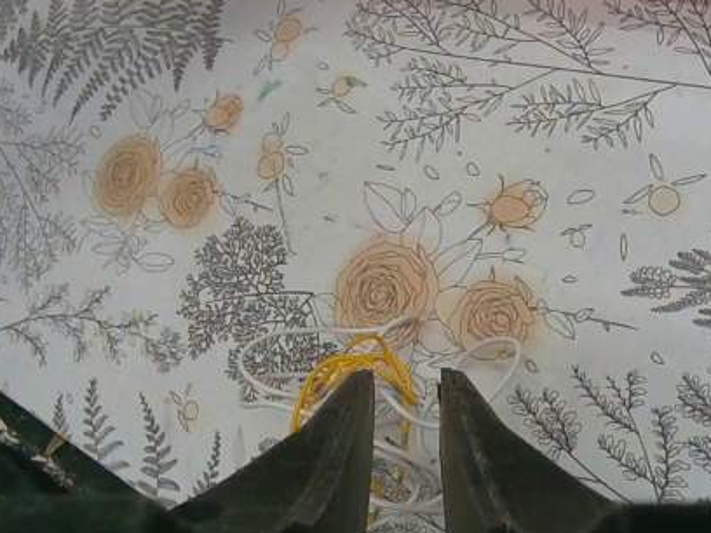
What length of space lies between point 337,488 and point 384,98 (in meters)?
0.199

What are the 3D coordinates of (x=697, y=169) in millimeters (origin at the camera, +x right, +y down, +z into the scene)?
(104, -29, 201)

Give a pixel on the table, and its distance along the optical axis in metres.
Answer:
(690, 136), 0.204 metres

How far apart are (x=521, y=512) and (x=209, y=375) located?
212 millimetres

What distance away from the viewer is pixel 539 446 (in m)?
0.202

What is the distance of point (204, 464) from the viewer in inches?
10.24

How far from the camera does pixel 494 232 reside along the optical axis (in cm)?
22.8

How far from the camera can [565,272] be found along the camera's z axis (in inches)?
8.36

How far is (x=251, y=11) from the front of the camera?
0.310 meters

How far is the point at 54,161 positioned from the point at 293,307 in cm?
16.6

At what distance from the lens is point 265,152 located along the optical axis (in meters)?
0.285

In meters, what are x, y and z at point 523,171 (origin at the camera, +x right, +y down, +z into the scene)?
(0.057, -0.032, 0.228)

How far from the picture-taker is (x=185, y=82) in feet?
1.043

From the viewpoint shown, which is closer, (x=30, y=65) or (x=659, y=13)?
(x=659, y=13)

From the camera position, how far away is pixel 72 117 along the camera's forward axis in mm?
350

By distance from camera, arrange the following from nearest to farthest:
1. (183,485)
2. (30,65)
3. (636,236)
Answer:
(636,236) → (183,485) → (30,65)

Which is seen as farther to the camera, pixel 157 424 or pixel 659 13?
pixel 157 424

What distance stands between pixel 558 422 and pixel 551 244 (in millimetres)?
56
